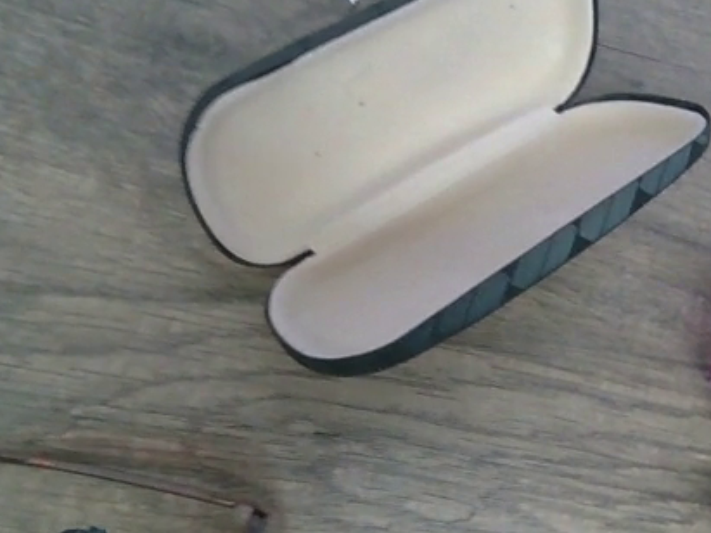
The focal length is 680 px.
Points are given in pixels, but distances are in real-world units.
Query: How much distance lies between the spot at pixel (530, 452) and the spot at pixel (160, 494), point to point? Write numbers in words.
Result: Twelve centimetres.
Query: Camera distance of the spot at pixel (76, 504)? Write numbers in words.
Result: Twenty centimetres.
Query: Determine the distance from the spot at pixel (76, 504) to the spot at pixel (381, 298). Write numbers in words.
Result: Eleven centimetres.
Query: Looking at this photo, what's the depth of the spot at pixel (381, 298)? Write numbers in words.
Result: Nineteen centimetres.
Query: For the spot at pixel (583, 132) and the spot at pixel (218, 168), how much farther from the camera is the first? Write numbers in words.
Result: Four centimetres.
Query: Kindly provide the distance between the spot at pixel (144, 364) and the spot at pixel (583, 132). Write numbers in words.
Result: Seventeen centimetres.
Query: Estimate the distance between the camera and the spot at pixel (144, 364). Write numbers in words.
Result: Twenty-one centimetres.
